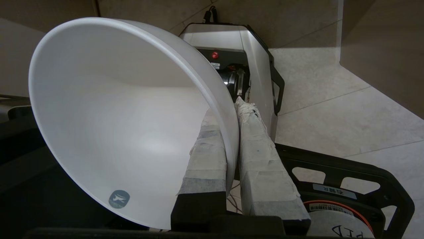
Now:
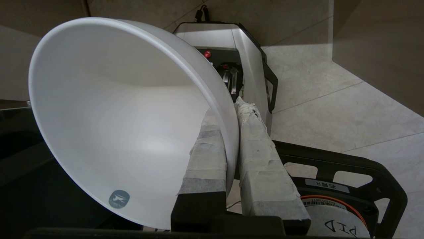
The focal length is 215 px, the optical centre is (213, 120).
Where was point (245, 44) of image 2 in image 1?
[253, 46]
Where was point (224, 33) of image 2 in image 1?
[232, 35]
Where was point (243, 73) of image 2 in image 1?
[250, 75]
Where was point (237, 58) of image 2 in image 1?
[244, 60]
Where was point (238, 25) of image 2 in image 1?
[246, 26]
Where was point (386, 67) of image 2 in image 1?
[395, 73]
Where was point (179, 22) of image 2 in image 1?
[188, 22]
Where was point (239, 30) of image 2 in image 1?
[248, 31]
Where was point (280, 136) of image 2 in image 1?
[284, 139]
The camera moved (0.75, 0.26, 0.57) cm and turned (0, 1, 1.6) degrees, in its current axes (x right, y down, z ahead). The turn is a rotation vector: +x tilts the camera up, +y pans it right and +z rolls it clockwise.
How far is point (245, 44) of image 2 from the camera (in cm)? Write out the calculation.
Match in image 1: (253, 46)
Lens distortion: small
Without the rotation = (253, 46) rotated by (0, -1, -1.6) degrees = (247, 45)
Shift in x = 247 - 245 = 2 px, too small to triangulate
Depth ~ 86.5 cm
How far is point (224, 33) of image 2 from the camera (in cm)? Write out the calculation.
Match in image 1: (232, 35)
Lens distortion: small
Without the rotation = (232, 35) rotated by (0, -1, -1.6) degrees = (226, 35)
Shift in x = 226 - 224 = 2 px, too small to triangulate
Depth ~ 86.4 cm
